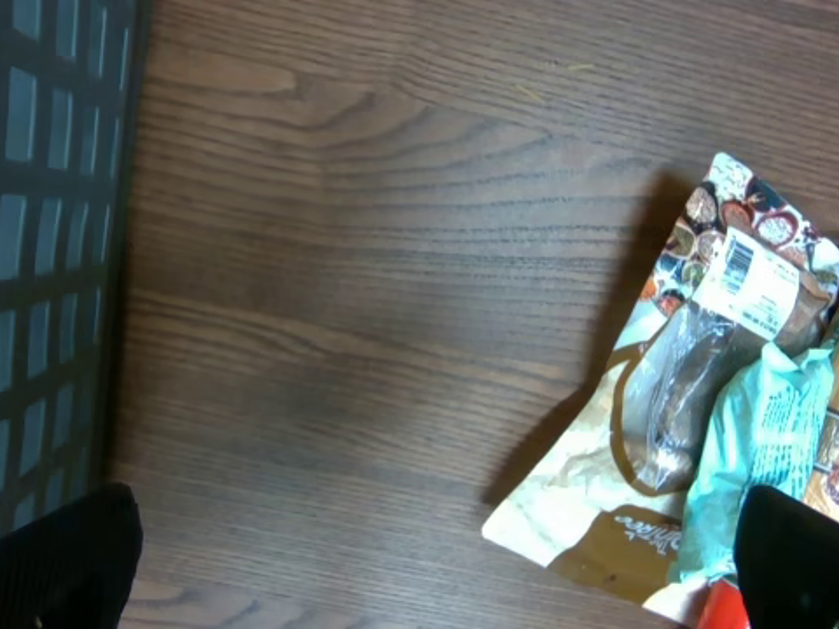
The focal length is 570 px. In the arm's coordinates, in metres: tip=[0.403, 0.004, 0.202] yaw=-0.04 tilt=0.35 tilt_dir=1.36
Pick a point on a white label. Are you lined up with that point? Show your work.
White label: pixel (748, 287)
Spot straight below the gripper: (405, 335)
Gap right in the image ~ 0.162 m
Gap up in the image ~ 0.030 m
Image right, in the arm's axes = (cos(yaw), sin(yaw)) = (cos(-0.04), sin(-0.04)) = (0.999, -0.040)
Image up, in the arm's axes = (-sin(yaw), cos(yaw)) = (0.040, 0.999)
Move = gap right * image right + gap up * image up = 0.162 * (0.999, -0.040) + 0.030 * (0.040, 0.999) = (0.163, 0.023) m
New position = tip + move = (0.403, 0.004) + (0.163, 0.023) = (0.566, 0.027) m
Length of the move = sqrt(0.163**2 + 0.023**2) = 0.165 m
Lined up (within 0.02 m)? 0.165 >= 0.02, so no
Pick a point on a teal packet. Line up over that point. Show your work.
Teal packet: pixel (771, 402)
Spot straight below the gripper: (405, 335)
Gap right in the image ~ 0.169 m
Gap up in the image ~ -0.022 m
Image right, in the arm's axes = (cos(yaw), sin(yaw)) = (cos(-0.04), sin(-0.04)) = (0.999, -0.040)
Image up, in the arm's axes = (-sin(yaw), cos(yaw)) = (0.040, 0.999)
Move = gap right * image right + gap up * image up = 0.169 * (0.999, -0.040) + (-0.022) * (0.040, 0.999) = (0.168, -0.029) m
New position = tip + move = (0.403, 0.004) + (0.168, -0.029) = (0.571, -0.025) m
Length of the move = sqrt(0.168**2 + (-0.029)**2) = 0.170 m
Lined up before the move (within 0.02 m)? 0.170 >= 0.02, so no
